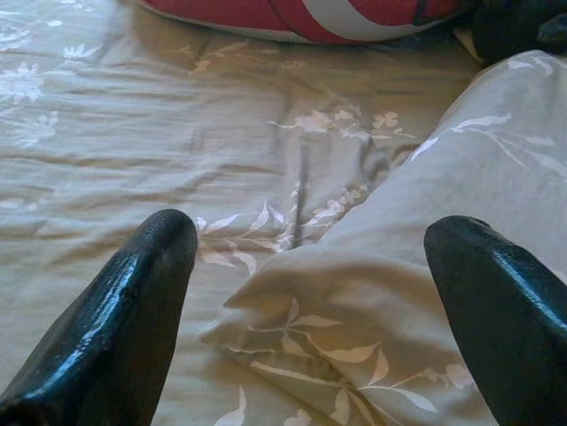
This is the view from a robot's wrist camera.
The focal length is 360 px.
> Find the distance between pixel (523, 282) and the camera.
6.7 cm
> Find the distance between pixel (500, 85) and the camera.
48.7 cm
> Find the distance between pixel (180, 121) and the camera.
50.5 cm
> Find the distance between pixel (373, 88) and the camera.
60.5 cm
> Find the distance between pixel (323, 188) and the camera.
45.9 cm
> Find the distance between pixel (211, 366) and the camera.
31.8 cm
